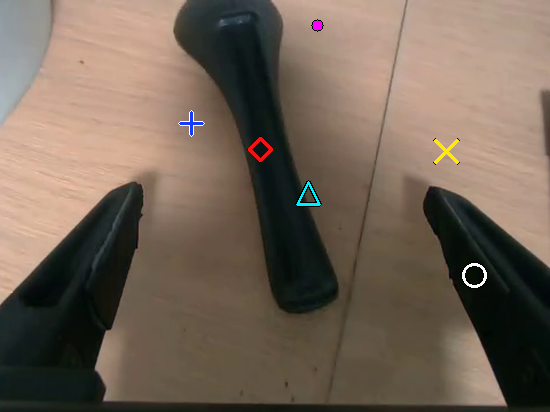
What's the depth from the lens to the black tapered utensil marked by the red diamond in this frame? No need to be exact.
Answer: Approximately 14cm.
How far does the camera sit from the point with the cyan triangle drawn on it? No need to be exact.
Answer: Approximately 15cm.
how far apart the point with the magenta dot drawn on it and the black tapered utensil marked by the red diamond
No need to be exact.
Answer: Approximately 7cm.
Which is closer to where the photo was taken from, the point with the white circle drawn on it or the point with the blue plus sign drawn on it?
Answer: The point with the white circle drawn on it.
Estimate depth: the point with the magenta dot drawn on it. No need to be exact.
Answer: Approximately 17cm.
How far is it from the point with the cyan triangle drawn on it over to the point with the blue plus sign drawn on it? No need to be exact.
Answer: Approximately 6cm.
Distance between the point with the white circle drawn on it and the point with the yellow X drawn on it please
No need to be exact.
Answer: Approximately 7cm.
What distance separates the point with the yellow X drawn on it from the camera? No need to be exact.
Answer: Approximately 15cm.
